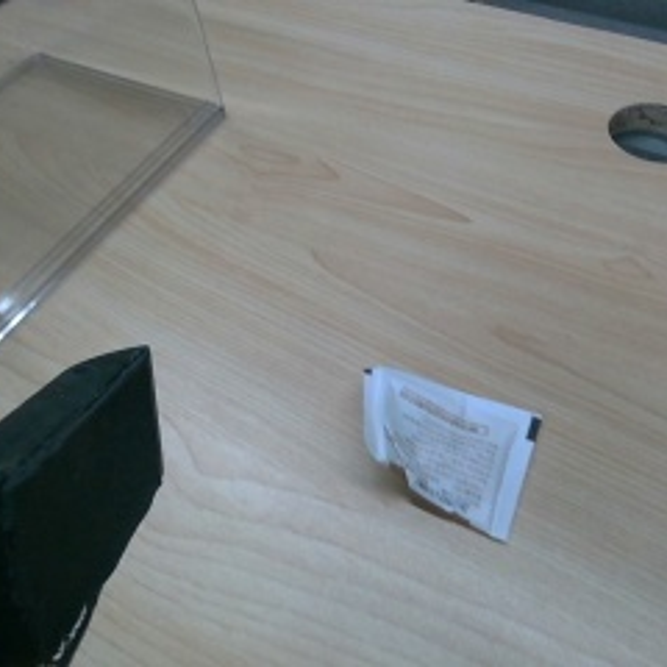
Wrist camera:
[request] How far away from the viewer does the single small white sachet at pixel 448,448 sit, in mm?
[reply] 214
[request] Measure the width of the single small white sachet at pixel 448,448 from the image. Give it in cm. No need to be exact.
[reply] 6
